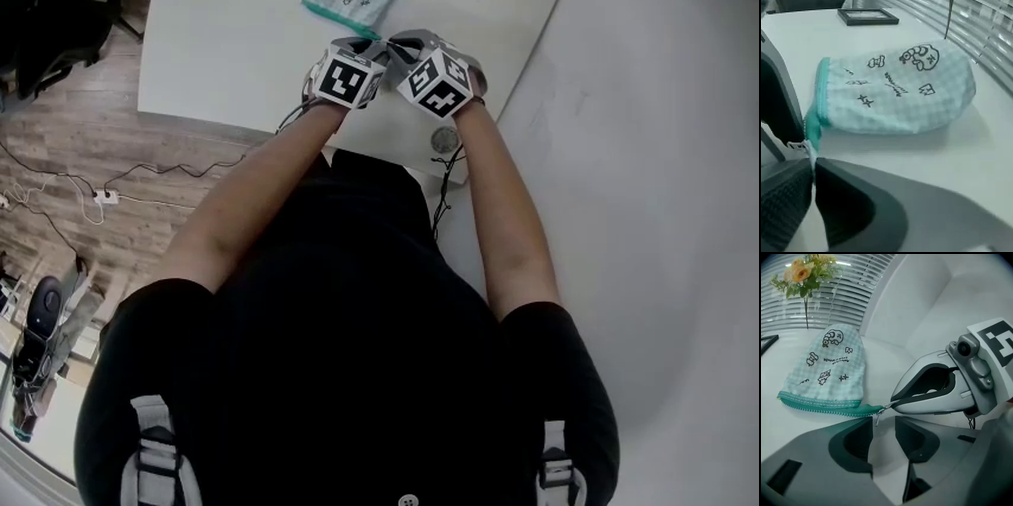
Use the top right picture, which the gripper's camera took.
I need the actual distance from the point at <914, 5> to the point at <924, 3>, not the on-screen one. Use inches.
2.3
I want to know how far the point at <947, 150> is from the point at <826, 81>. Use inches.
6.4
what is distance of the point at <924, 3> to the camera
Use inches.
17.9
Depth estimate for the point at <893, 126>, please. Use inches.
6.6
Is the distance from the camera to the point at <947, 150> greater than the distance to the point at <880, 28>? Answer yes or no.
No
